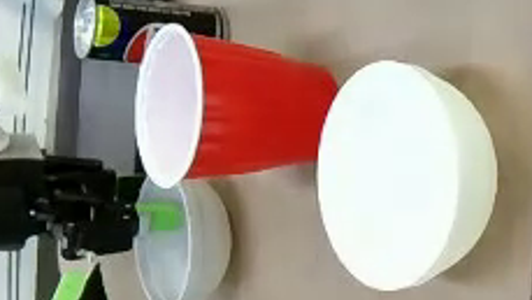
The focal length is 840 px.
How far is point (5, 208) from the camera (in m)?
0.587
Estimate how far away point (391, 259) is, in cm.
40.0
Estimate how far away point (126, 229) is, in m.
0.641
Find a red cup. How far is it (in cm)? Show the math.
Pixel: (228, 108)
Edge pixels: (211, 174), (247, 46)
Size in pixels = sqrt((247 - 211)^2 + (174 - 46)^2) = 133 px
True size ≈ 7.7 cm
Distance = focal length * true size / size in pixels = 840 * 7.7 / 133 = 48.6 cm
